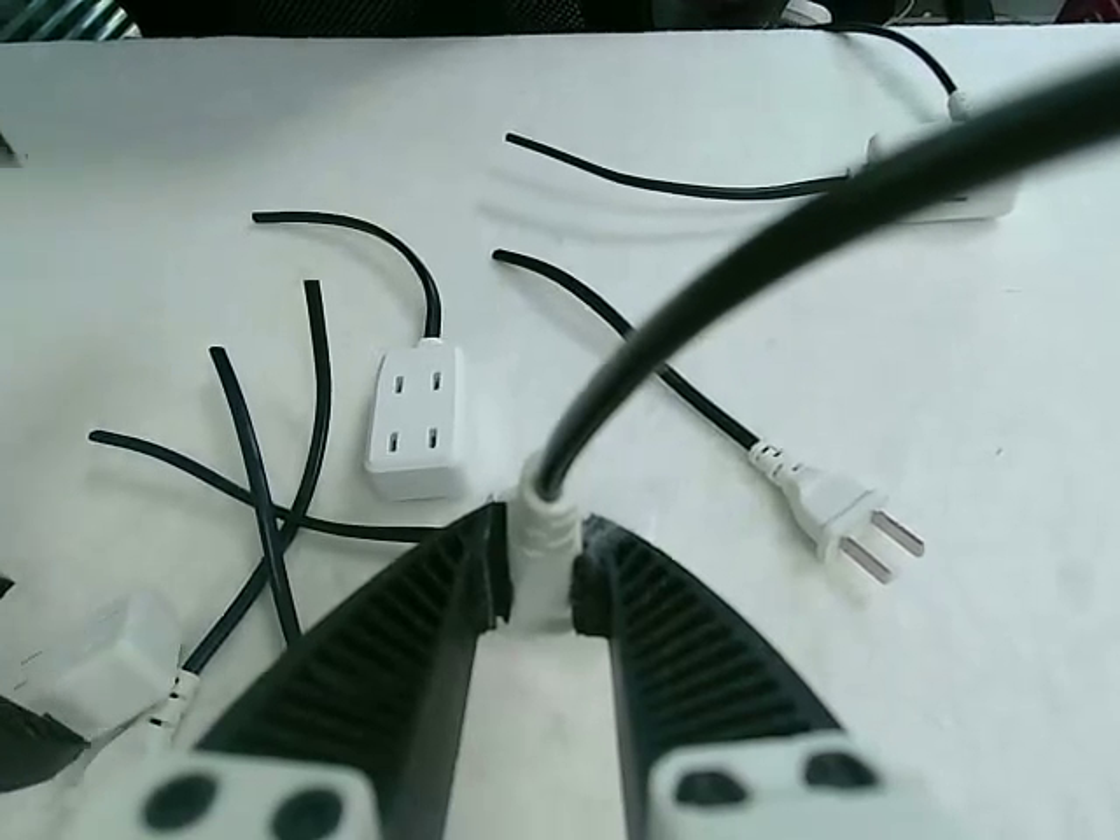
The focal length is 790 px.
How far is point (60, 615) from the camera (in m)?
0.235
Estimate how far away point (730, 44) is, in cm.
35.7
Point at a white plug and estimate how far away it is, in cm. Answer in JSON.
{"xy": [417, 415], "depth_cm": 23.6}
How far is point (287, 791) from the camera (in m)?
0.072
